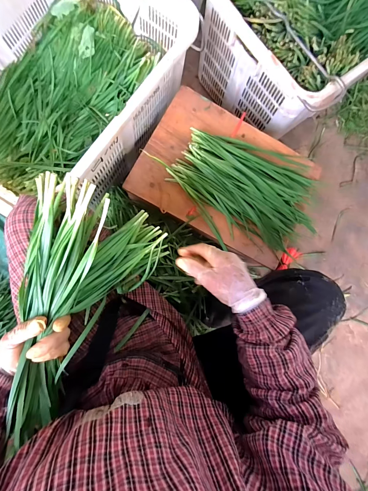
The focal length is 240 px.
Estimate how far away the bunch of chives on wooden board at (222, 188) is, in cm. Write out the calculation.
Endpoints: (147, 154), (315, 231)
True size ≈ 47.7 cm
Apparent size = sqrt((315 - 147)^2 + (231 - 154)^2) = 185 px
Depth = focal length * true size / apparent size = 240 * 47.7 / 185 = 61.9 cm
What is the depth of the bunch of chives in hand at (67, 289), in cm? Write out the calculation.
Endpoints: (53, 172), (6, 459)
True size ≈ 41.9 cm
Apparent size = sqrt((53 - 6)^2 + (459 - 172)^2) = 291 px
Depth = focal length * true size / apparent size = 240 * 41.9 / 291 = 34.6 cm
